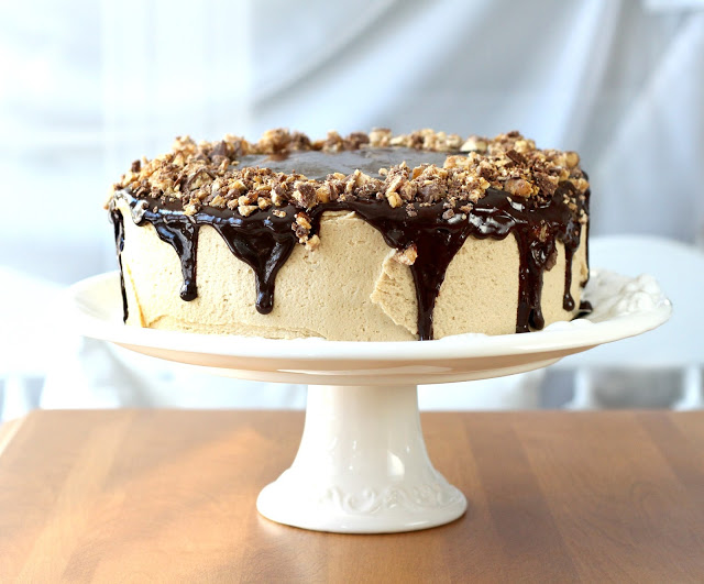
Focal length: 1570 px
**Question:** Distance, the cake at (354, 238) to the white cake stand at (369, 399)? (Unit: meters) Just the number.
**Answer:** 0.134

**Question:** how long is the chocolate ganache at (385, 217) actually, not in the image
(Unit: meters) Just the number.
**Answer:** 0.229

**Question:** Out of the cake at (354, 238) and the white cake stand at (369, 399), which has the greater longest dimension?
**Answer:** white cake stand

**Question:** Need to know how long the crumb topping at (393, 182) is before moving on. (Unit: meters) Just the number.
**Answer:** 0.236

